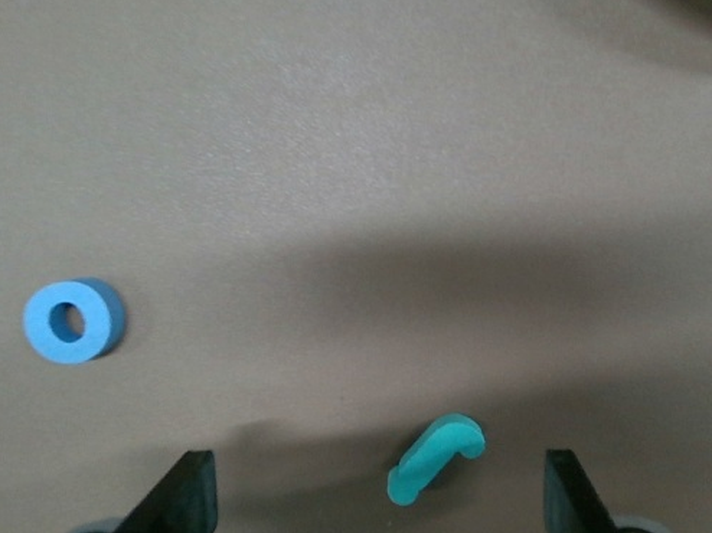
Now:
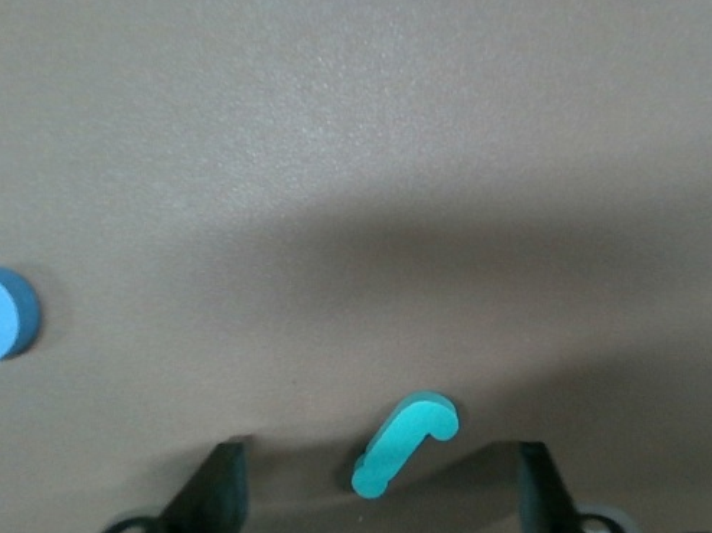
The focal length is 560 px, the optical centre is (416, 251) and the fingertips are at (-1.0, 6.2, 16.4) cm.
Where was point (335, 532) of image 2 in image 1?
out of view
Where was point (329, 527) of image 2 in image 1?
[361, 530]
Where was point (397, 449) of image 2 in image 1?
[429, 463]
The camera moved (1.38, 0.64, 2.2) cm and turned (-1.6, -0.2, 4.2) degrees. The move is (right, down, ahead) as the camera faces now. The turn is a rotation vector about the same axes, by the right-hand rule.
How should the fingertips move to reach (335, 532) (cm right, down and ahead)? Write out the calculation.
In image 1: out of view, so can't triangulate
Estimated depth ~ 15.4 cm
Right of the camera = (x - centre x) * depth / focal length = (335 - 416) * 15.4 / 560 = -2.2 cm
Down from the camera = (y - centre y) * depth / focal length = (532 - 251) * 15.4 / 560 = 7.7 cm
From the fingertips = (right, down, depth) - fingertips = (-2.2, 7.7, 15.4) - (-1.0, 6.2, 16.4) = (-1.2, 1.5, -1.0) cm
Is that point where the fingertips would close? maybe
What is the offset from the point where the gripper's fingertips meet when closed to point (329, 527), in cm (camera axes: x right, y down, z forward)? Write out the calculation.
In image 1: (361, 530)
Lens distortion: small
With the camera's turn undone = (361, 530) rotated by (1.6, 0.2, -4.2) degrees = (383, 514)
Shift in x = 383 - 329 = 54 px
Pixels from centre = 383 - 416 = -33 px
Depth = (focal length * move right - pixels from centre * move ahead) / shift = (560 * 1.38 - (-33) * 2.2) / 54 = (772.8 - (-72.6)) / 54 = 845.4 / 54 = 15.7 cm
Right of the camera = (x - centre x) * depth / focal length = (329 - 416) * 15.7 / 560 = -2.4 cm
Down from the camera = (y - centre y) * depth / focal length = (527 - 251) * 15.7 / 560 = 7.7 cm
From the fingertips = (right, down, depth) - fingertips = (-2.4, 7.7, 15.7) - (-1.0, 6.2, 16.4) = (-1.4, 1.5, -0.7) cm
Is that point where the fingertips would close? maybe
